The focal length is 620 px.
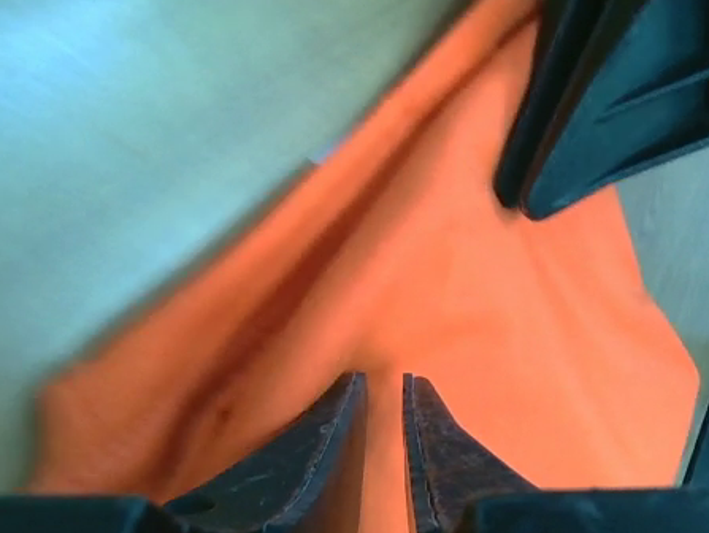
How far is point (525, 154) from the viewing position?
0.635 feet

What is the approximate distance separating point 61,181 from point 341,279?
0.06 meters

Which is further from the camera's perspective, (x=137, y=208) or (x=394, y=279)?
(x=394, y=279)

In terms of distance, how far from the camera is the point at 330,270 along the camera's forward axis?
0.497 feet

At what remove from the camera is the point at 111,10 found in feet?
0.40

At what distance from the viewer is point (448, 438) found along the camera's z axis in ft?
0.32

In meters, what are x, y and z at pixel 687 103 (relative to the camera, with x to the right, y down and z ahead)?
(0.105, -0.051, 0.190)

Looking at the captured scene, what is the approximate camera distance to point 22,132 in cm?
11.1

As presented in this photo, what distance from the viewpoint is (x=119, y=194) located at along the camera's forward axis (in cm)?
12.2

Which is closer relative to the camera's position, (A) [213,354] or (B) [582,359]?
(A) [213,354]

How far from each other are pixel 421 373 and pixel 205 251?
0.07 metres

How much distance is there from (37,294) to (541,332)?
160 mm

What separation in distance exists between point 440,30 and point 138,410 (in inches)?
5.54

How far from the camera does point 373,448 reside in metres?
0.16

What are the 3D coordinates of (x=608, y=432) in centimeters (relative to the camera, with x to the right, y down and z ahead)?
(10.5, 6.8, 24.4)

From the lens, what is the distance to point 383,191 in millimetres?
169

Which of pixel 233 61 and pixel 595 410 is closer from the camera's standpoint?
pixel 233 61

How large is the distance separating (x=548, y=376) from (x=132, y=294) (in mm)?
150

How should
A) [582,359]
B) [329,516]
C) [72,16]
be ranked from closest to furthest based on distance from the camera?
[329,516]
[72,16]
[582,359]

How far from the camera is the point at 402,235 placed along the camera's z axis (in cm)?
16.4

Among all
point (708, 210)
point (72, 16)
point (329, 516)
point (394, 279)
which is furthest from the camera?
point (708, 210)

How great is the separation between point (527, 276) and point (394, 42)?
0.09 m

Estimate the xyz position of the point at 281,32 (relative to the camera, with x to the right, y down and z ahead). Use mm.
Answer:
(-17, -54, 150)
